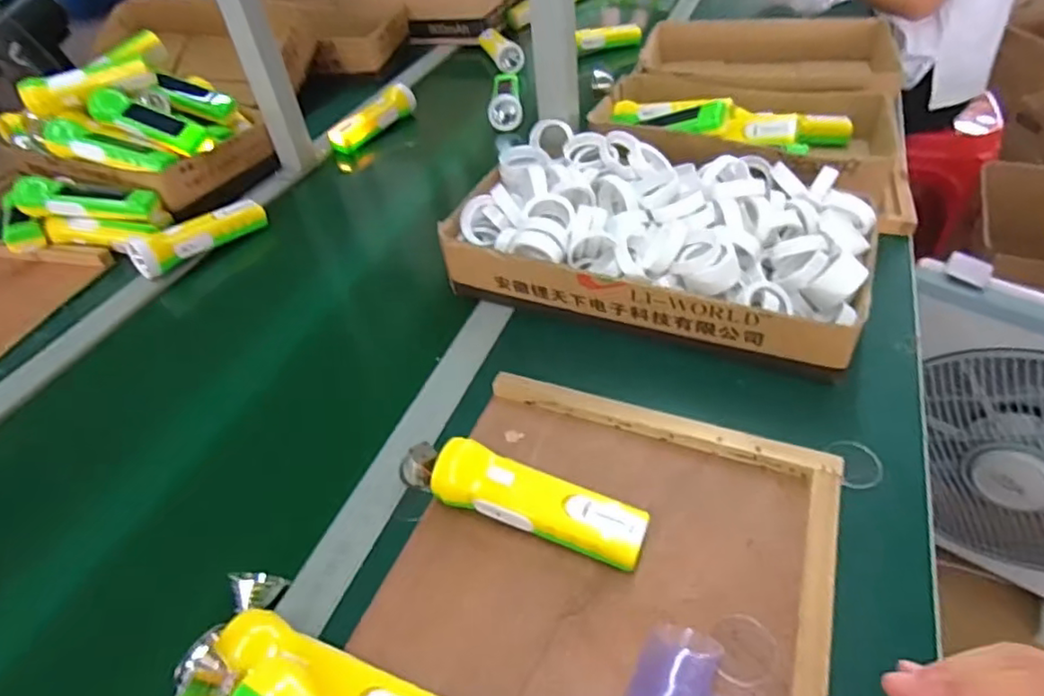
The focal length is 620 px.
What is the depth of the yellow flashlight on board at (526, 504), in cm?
47.0
